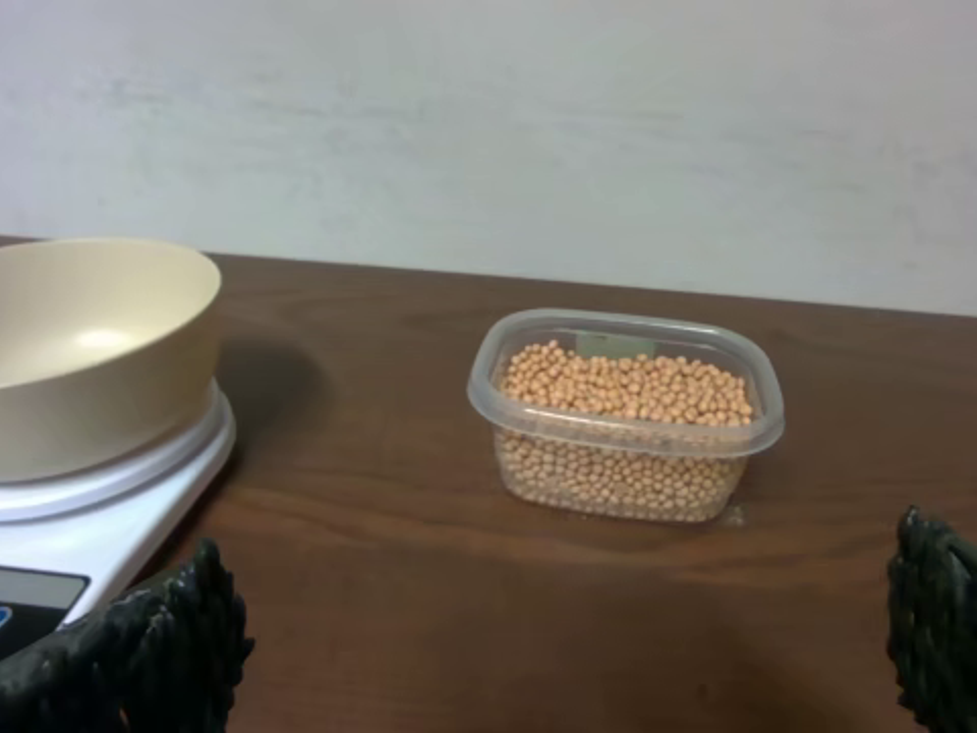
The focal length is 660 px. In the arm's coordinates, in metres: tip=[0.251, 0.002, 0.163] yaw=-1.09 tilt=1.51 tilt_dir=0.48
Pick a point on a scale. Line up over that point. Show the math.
Scale: at (21, 552)
Where the gripper would land: below the picture
Offset right in the picture ≈ -0.220 m
Offset up in the picture ≈ 0.142 m
Picture right, in the arm's axes = (cos(yaw), sin(yaw)) = (cos(-1.09), sin(-1.09)) = (0.462, -0.887)
Picture up, in the arm's axes = (-sin(yaw), cos(yaw)) = (0.887, 0.462)
Move = offset right × picture right + offset up × picture up = -0.220 × (0.462, -0.887) + 0.142 × (0.887, 0.462) = (0.024, 0.261) m
Target = tip + move = (0.251, 0.002) + (0.024, 0.261) = (0.275, 0.263) m
Length of the move = √(0.024² + 0.261²) = 0.262 m
Lined up already (within 0.02 m)? 0.262 ≥ 0.02, so no
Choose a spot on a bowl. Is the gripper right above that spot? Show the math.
Bowl: at (62, 328)
Where the gripper would land: below the picture
Offset right in the picture ≈ -0.279 m
Offset up in the picture ≈ 0.278 m
Picture right, in the arm's axes = (cos(yaw), sin(yaw)) = (cos(-1.09), sin(-1.09)) = (0.462, -0.887)
Picture up, in the arm's axes = (-sin(yaw), cos(yaw)) = (0.887, 0.462)
Move = offset right × picture right + offset up × picture up = -0.279 × (0.462, -0.887) + 0.278 × (0.887, 0.462) = (0.118, 0.376) m
Target = tip + move = (0.251, 0.002) + (0.118, 0.376) = (0.369, 0.378) m
Length of the move = √(0.118² + 0.376²) = 0.394 m
Lined up (within 0.02 m)? 0.394 ≥ 0.02, so no
